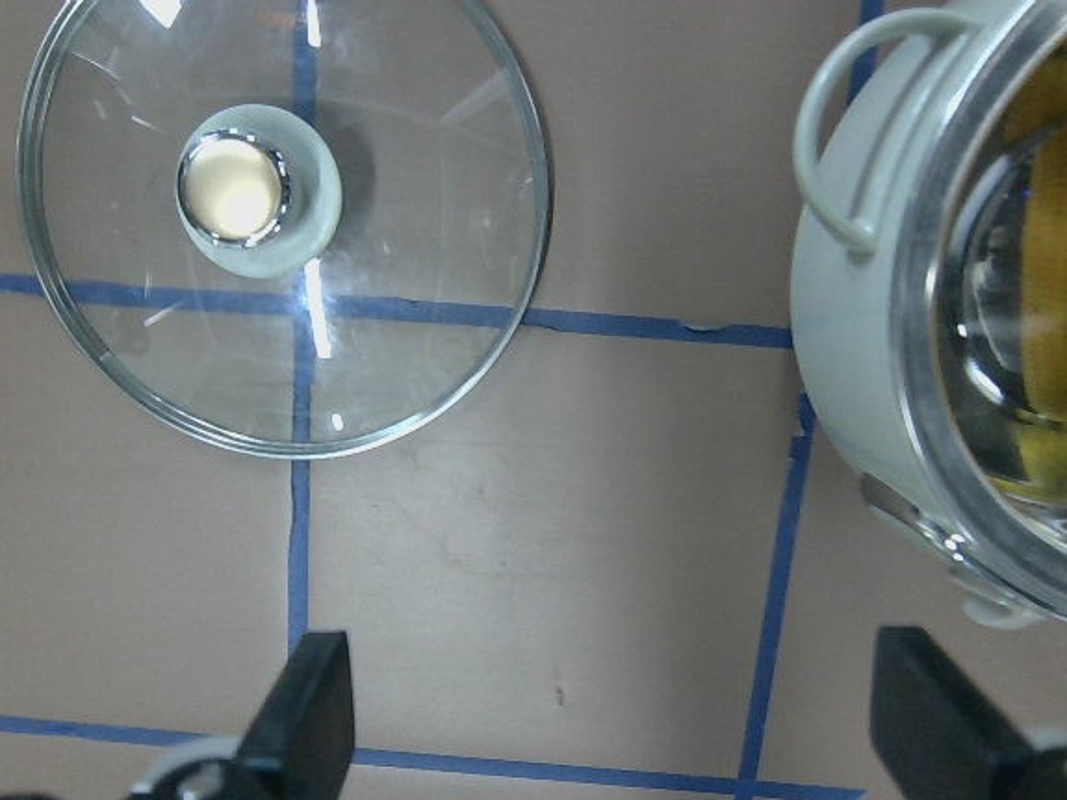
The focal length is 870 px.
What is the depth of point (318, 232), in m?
0.35
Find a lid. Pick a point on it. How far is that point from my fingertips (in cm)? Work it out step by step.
Where the fingertips would meet: at (610, 653), depth ≈ 15.9 cm
Lid: at (286, 195), depth ≈ 33.5 cm
Forward = object depth − fingertip depth = 33.5 − 15.9 = 17.6 cm
Right of the fingertips ≈ -11.2 cm
Down from the fingertips ≈ -13.4 cm
Straight-line distance = √(forward² + right² + down²) = √(17.6² + (-11.2)² + (-13.4)²) = 24.8 cm
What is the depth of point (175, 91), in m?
0.38
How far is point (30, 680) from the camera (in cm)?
45.4
